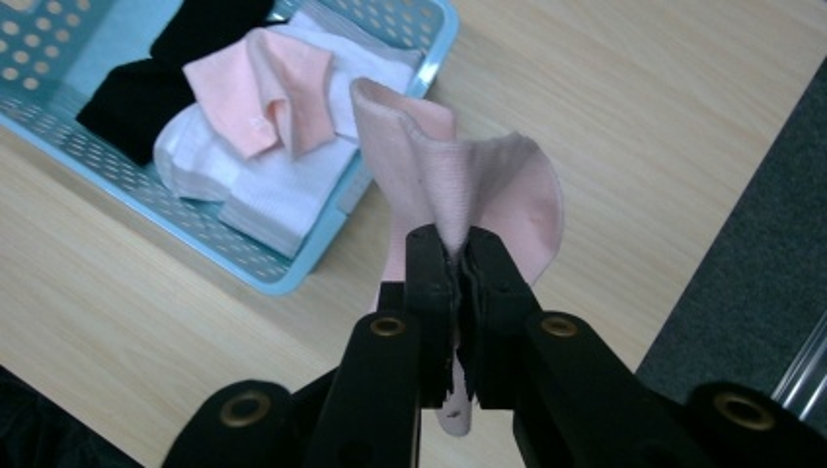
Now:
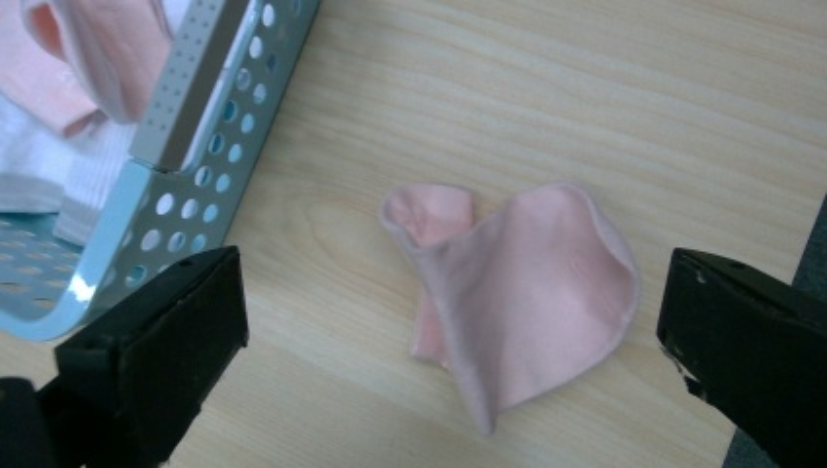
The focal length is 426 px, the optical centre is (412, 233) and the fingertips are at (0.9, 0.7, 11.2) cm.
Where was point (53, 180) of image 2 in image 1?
[221, 181]
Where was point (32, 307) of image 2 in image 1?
[258, 274]
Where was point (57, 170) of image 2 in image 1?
[224, 175]
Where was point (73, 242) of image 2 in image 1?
[233, 227]
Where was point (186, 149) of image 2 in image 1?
[359, 204]
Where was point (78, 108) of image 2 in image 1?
[261, 145]
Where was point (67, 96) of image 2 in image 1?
[254, 136]
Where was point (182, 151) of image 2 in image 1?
[357, 205]
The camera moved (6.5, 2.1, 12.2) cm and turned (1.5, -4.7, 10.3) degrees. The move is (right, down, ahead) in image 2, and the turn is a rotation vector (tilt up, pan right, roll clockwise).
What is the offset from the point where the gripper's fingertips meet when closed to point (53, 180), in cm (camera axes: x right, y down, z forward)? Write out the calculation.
Match in image 1: (221, 181)
Lens distortion: small
With the camera's turn undone = (221, 181) rotated by (-1.5, 4.7, -10.3) degrees = (257, 224)
Parallax in x = 257 − 53 = 204 px
Pixels from centre = 257 − 412 = -155 px
Depth = (focal length × move right − pixels from centre × move ahead) / parallax = (426 × 6.5 − (-155) × 12.2) / 204 = (2769 − (-1891)) / 204 = 4660 / 204 = 22.8 cm
Right of the camera ≈ -19.5 cm
Down from the camera ≈ -2.9 cm
From the fingertips = (right, down, depth) − fingertips = (-19.5, -2.9, 22.8) − (0.9, 0.7, 11.2) = (-20.4, -3.6, 11.6) cm
Between the fingers? no
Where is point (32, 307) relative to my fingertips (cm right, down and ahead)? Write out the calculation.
Match in image 1: (258, 274)
Lens distortion: small
With the camera's turn undone = (258, 274) rotated by (-1.5, 4.7, -10.3) degrees = (306, 307)
Parallax in x = 306 − 32 = 274 px
Pixels from centre = 306 − 412 = -106 px
Depth = (focal length × move right − pixels from centre × move ahead) / parallax = (426 × 6.5 − (-106) × 12.2) / 274 = (2769 − (-1293.2)) / 274 = 4062.2 / 274 = 14.8 cm
Right of the camera ≈ -13.4 cm
Down from the camera ≈ 2.6 cm
From the fingertips = (right, down, depth) − fingertips = (-13.4, 2.6, 14.8) − (0.9, 0.7, 11.2) = (-14.3, 1.9, 3.6) cm
Between the fingers? no
